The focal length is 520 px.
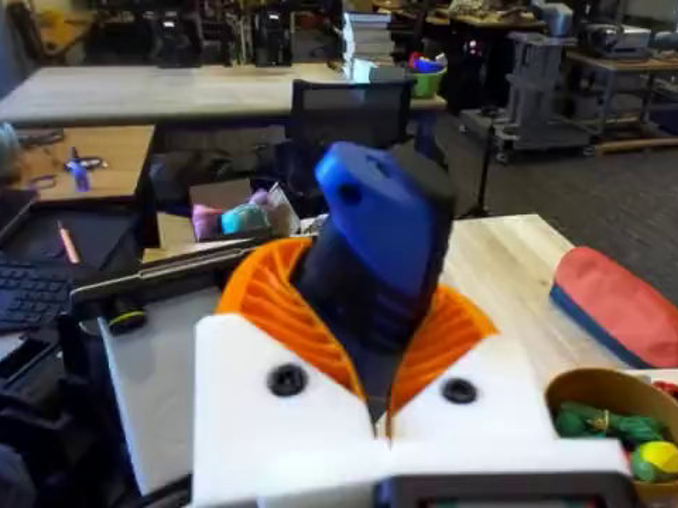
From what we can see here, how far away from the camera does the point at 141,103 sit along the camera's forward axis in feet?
7.145

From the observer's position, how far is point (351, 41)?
257.3 centimetres

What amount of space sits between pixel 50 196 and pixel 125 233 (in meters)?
0.598

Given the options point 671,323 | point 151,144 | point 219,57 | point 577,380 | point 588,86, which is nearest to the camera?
point 577,380

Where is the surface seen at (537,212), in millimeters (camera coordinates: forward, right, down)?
(3180, 1252, -263)

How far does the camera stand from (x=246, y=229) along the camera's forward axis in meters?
1.075

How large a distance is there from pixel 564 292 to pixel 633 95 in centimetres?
448.7

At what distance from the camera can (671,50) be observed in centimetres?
419.6

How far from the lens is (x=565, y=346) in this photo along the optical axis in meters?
0.696

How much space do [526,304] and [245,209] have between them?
0.599 metres

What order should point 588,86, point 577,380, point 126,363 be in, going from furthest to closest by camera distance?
point 588,86 > point 577,380 > point 126,363

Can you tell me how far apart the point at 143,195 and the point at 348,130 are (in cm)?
92.9

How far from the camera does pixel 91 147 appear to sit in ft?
5.482

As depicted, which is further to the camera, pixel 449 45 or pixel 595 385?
pixel 449 45

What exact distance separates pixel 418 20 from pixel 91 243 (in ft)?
12.501

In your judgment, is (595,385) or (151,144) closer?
(595,385)

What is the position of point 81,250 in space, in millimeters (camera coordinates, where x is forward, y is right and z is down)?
(871, -417, -6)

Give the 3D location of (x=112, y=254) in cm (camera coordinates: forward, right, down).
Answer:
(86.1, -36.4, 0.1)

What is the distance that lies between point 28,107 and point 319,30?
231.0 centimetres

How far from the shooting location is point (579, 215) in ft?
10.308

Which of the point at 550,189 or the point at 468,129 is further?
the point at 468,129

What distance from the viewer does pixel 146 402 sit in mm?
300

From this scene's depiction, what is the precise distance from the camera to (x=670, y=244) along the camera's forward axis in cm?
282.4
